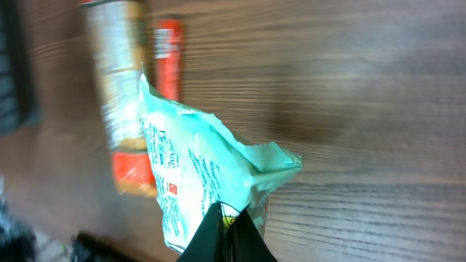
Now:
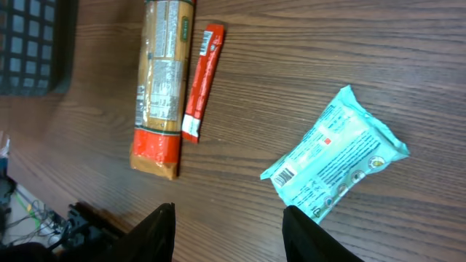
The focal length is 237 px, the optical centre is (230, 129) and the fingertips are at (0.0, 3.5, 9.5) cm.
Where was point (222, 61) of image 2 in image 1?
[187, 60]
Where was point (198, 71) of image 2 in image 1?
[163, 77]
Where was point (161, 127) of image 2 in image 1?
[136, 147]
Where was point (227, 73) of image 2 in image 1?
[195, 73]
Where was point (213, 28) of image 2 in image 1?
[169, 24]
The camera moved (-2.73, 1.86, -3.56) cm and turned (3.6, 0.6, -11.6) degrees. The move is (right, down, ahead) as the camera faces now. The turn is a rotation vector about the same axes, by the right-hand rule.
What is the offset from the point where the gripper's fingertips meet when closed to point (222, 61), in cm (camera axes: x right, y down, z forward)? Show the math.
In image 1: (187, 60)
Lens distortion: small
Corrected for the turn = (187, 60) rotated by (-3.6, -0.6, 11.6) degrees = (198, 68)
Disparity in x = 198 - 222 = -24 px
Pixels from centre = 198 - 230 = -32 px
Depth = (focal length * move right - pixels from centre * move ahead) / disparity = (237 * (-2.73) - (-32) * (-3.56)) / (-24) = (-647.01 - 113.92) / (-24) = -760.93 / (-24) = 31.7 cm
Right of the camera = (x - centre x) * depth / focal length = (222 - 230) * 31.7 / 237 = -1.1 cm
Down from the camera = (y - centre y) * depth / focal length = (61 - 129) * 31.7 / 237 = -9.1 cm
Offset = (right, down, depth) - fingertips = (-1.1, -9.1, 31.7) - (0.0, 3.5, 9.5) = (-1.1, -12.6, 22.2) cm
Is that point where the fingertips would close? no
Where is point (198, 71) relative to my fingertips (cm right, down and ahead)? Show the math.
In image 1: (163, 77)
Lens distortion: small
Corrected for the turn = (163, 77) rotated by (-3.6, -0.6, 11.6) degrees = (171, 80)
Disparity in x = 171 - 198 = -27 px
Pixels from centre = 171 - 230 = -59 px
Depth = (focal length * move right - pixels from centre * move ahead) / disparity = (237 * (-2.73) - (-59) * (-3.56)) / (-27) = (-647.01 - 210.04) / (-27) = -857.05 / (-27) = 31.7 cm
Right of the camera = (x - centre x) * depth / focal length = (198 - 230) * 31.7 / 237 = -4.3 cm
Down from the camera = (y - centre y) * depth / focal length = (71 - 129) * 31.7 / 237 = -7.8 cm
Offset = (right, down, depth) - fingertips = (-4.3, -7.8, 31.7) - (0.0, 3.5, 9.5) = (-4.3, -11.3, 22.2) cm
Is that point where the fingertips would close? no
